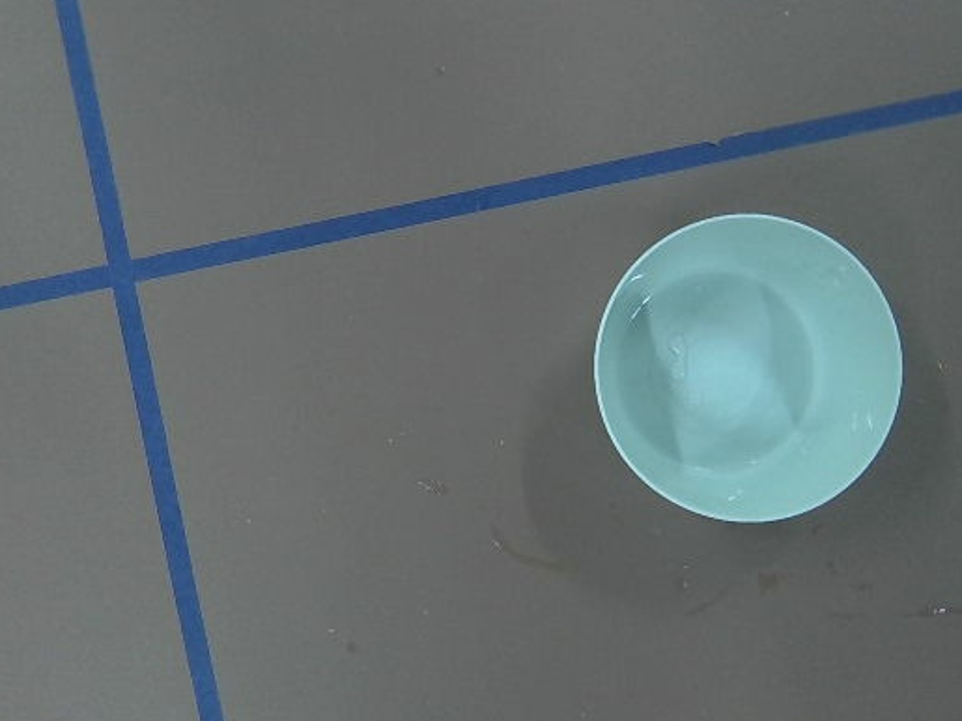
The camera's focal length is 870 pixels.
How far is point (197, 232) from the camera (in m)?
0.39
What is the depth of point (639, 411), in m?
0.39
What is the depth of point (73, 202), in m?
0.39
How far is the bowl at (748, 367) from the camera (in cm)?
34.9
